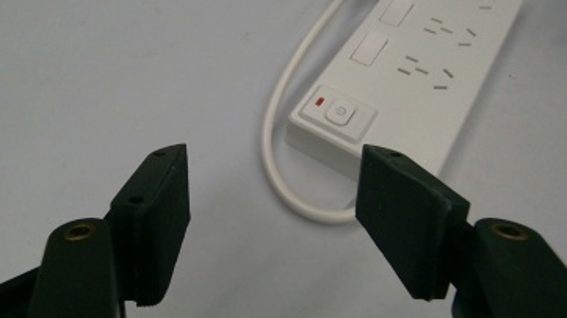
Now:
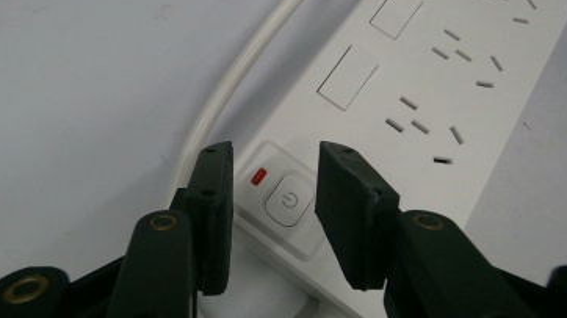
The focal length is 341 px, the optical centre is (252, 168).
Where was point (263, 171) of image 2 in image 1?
[322, 98]
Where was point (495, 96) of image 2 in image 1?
[473, 50]
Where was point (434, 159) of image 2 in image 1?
[434, 87]
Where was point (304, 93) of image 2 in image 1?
[342, 59]
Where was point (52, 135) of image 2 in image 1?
[187, 106]
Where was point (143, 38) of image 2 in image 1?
[236, 52]
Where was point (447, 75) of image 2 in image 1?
[436, 42]
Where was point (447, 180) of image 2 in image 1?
[445, 98]
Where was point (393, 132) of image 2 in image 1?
[404, 75]
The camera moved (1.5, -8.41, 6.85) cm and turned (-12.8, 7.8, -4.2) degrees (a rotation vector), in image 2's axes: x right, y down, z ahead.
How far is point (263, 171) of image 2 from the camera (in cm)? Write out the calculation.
In image 1: (322, 98)
Lens distortion: small
With the camera's turn undone = (322, 98) rotated by (12.8, -7.8, 4.2) degrees = (286, 20)
Parallax in y = 20 - 171 = -151 px
Pixels from centre = 20 - 168 = -148 px
Depth = (focal length * move down - pixels from centre * move ahead) / parallax = (341 * (-8.41) - (-148) * 6.85) / (-151) = (-2867.81 - (-1013.8)) / (-151) = -1854.01 / (-151) = 12.3 cm
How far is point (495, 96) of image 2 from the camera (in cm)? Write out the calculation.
In image 1: (473, 50)
Lens distortion: small
With the camera's turn undone = (473, 50) rotated by (12.8, -7.8, 4.2) degrees = (441, -14)
Parallax in y = -14 - 96 = -110 px
Pixels from centre = -14 - 168 = -182 px
Depth = (focal length * move down - pixels from centre * move ahead) / parallax = (341 * (-8.41) - (-182) * 6.85) / (-110) = (-2867.81 - (-1246.7)) / (-110) = -1621.11 / (-110) = 14.7 cm
